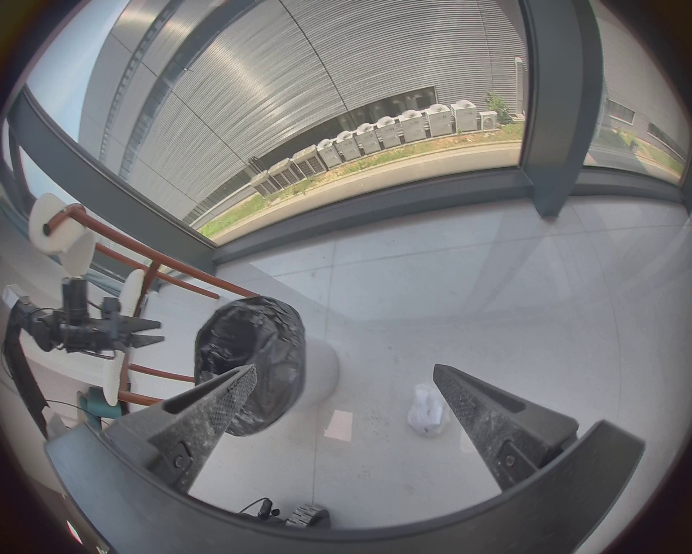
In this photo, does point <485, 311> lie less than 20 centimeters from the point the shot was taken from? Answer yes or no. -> No
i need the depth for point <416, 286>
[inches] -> That's 17.8 inches.
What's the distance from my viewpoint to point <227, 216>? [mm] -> About 719 millimeters.
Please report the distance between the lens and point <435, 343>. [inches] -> 14.9 inches from the camera.
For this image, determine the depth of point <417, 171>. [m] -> Roughly 0.488 meters from the viewpoint.
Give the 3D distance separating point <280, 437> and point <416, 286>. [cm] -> Straight line: 57.5 centimeters.
